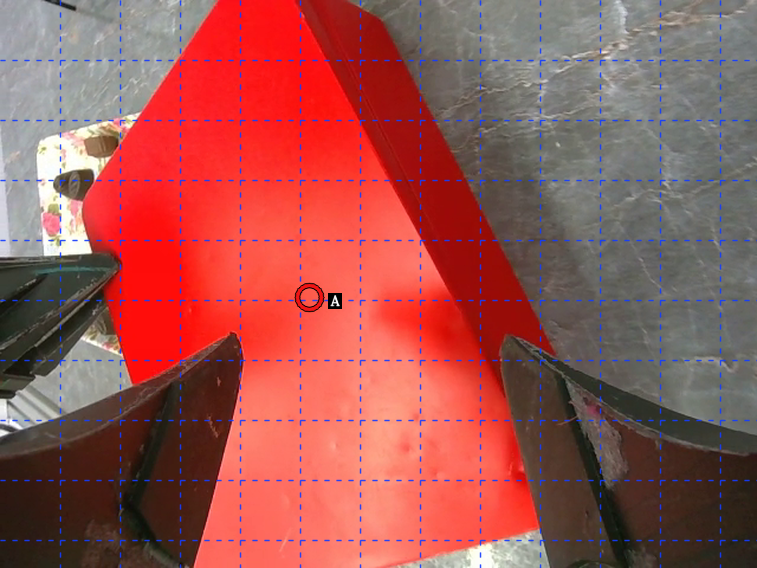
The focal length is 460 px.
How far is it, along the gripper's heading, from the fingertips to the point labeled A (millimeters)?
39
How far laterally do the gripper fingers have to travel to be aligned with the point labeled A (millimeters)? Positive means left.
26
